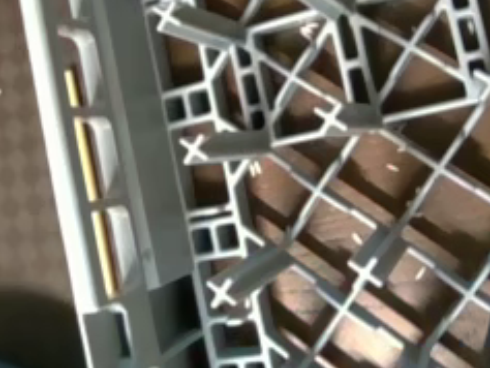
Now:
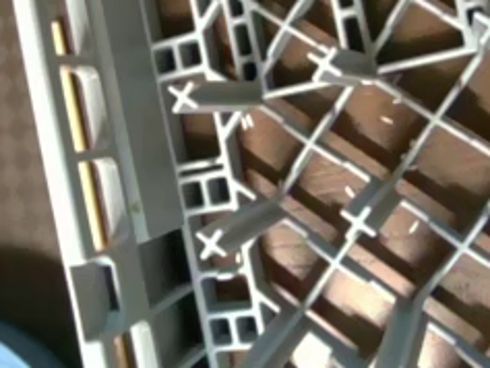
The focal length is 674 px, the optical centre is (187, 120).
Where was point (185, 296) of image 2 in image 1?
[195, 342]
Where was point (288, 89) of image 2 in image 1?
[295, 138]
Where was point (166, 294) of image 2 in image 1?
[176, 340]
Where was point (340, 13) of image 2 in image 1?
[345, 64]
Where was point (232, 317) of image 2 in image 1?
[242, 363]
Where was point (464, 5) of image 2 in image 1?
[465, 57]
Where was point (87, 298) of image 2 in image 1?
[100, 345]
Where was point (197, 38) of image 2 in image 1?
[206, 87]
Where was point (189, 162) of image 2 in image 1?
[198, 208]
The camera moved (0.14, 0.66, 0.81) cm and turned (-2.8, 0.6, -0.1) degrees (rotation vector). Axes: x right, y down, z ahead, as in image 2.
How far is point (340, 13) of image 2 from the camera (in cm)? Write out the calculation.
Same point in image 1: (345, 64)
Lens distortion: small
With the camera's turn undone = (345, 64) rotated by (2.8, -0.6, 0.1) degrees = (339, 31)
Shift in y = 31 - 13 = 18 px
Pixels from centre = 31 - 120 = -89 px
Depth = (focal length * move down - pixels from centre * move ahead) / shift = (674 * 0.66 - (-89) * 0.81) / 18 = (444.84 - (-72.09)) / 18 = 516.93 / 18 = 28.7 cm
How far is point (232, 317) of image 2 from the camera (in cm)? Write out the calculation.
Same point in image 1: (242, 363)
Lens distortion: small
With the camera's turn undone = (242, 363) rotated by (2.8, -0.6, 0.1) degrees = (234, 326)
Shift in y = 326 - 317 = 9 px, too small to triangulate
Depth: about 31.9 cm
